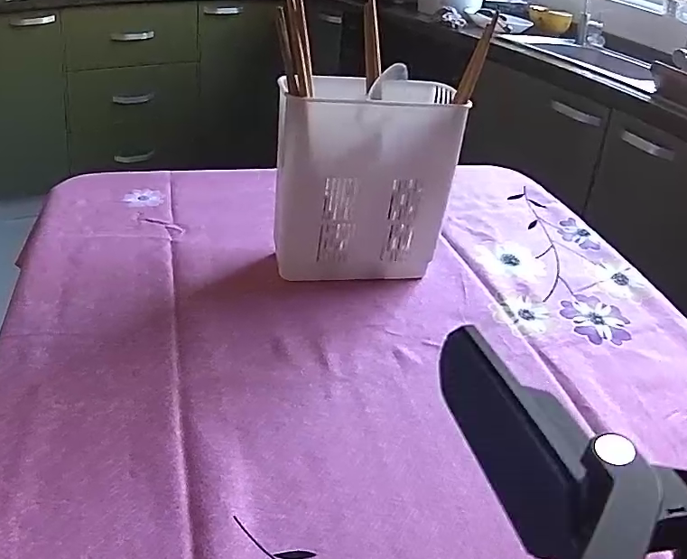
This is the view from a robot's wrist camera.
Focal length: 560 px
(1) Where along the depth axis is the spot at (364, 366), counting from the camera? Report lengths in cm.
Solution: It's 39.1 cm away.
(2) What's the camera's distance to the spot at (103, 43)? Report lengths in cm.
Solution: The spot at (103, 43) sits about 155.3 cm away.
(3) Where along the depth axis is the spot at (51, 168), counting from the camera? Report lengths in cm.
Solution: It's 170.6 cm away.
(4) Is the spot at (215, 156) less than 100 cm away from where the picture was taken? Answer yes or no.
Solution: No
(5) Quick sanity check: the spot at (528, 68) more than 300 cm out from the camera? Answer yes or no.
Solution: No
